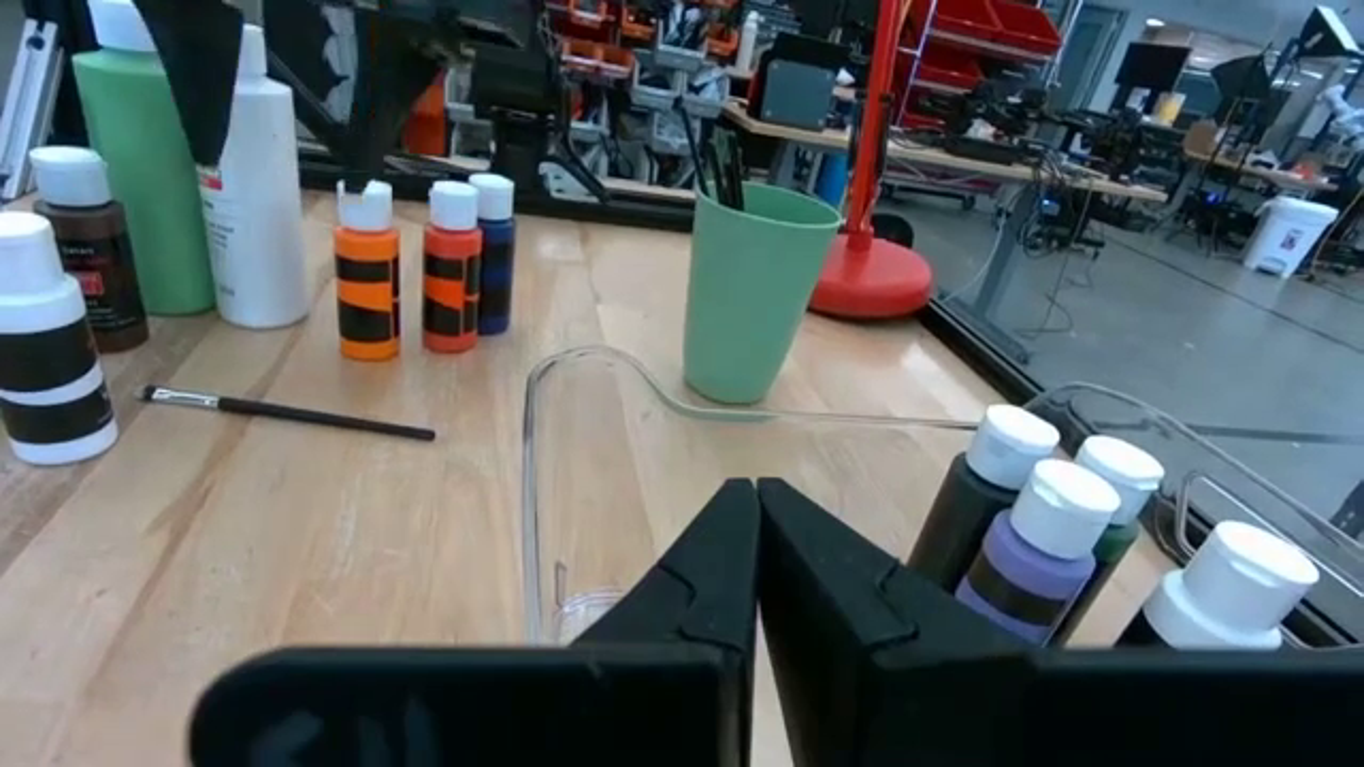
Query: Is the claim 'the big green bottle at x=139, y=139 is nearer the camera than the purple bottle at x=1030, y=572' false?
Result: Yes.
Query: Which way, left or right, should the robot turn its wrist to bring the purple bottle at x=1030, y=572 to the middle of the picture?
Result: Right.
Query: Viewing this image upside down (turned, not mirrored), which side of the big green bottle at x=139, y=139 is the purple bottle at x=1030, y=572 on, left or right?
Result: Left.
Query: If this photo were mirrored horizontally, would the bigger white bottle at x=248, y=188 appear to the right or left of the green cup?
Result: Right.
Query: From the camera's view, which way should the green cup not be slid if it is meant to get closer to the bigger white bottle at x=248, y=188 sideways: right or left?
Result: Right.
